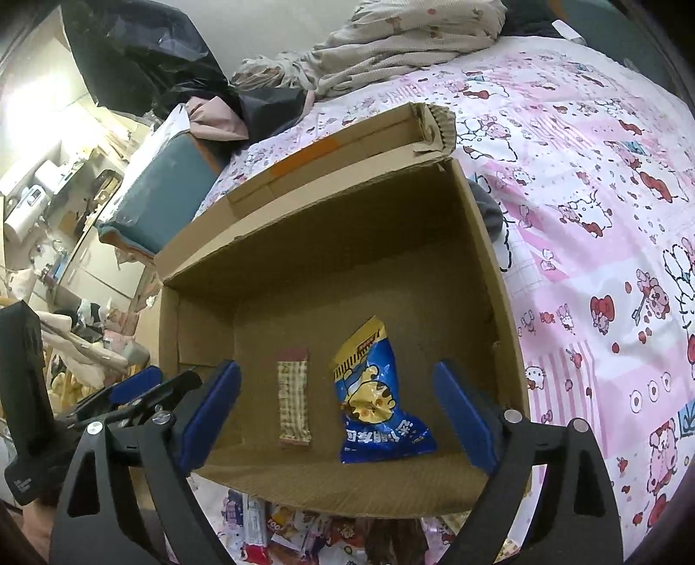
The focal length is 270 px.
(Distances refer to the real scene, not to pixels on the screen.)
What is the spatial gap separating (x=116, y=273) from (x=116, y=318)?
52.4cm

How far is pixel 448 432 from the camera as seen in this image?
6.71 inches

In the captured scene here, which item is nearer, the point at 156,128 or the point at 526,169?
the point at 526,169

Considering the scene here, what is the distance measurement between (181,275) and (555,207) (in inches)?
14.76

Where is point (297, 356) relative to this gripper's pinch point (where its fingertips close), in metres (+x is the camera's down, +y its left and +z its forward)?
(0.030, 0.040, 0.129)

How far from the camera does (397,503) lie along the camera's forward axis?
0.11 meters

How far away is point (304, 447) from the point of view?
22.3cm

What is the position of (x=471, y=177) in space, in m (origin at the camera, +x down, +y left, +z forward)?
(-0.130, -0.157, 0.265)

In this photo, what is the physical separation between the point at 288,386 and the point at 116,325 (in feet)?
7.52

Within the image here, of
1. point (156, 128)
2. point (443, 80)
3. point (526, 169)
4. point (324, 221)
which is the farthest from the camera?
point (156, 128)

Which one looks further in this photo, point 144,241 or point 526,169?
point 144,241

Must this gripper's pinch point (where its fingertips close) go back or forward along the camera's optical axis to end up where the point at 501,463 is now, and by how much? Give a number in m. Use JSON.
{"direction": "back", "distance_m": 0.079}

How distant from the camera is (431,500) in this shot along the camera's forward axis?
0.334 ft

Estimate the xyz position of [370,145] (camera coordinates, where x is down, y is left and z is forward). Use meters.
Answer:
(-0.171, -0.041, 0.284)

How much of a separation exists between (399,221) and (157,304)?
6.822ft

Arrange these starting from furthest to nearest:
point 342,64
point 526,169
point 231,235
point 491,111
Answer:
point 342,64 → point 491,111 → point 526,169 → point 231,235

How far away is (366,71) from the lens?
1.951 feet

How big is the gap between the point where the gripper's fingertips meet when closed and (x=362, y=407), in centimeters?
7.0

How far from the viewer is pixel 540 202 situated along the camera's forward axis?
20.4cm

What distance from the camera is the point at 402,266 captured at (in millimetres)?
230

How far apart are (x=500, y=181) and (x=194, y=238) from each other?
1.193 feet

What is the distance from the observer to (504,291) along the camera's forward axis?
4.01 inches

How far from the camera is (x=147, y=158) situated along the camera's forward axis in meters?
0.67

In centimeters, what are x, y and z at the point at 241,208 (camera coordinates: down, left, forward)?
(-11.8, 13.9, 36.4)

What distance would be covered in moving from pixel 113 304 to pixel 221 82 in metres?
2.05

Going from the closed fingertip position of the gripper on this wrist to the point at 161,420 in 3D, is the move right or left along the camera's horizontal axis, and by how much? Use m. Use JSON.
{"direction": "left", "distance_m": 0.057}

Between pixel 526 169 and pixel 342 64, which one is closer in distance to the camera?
pixel 526 169
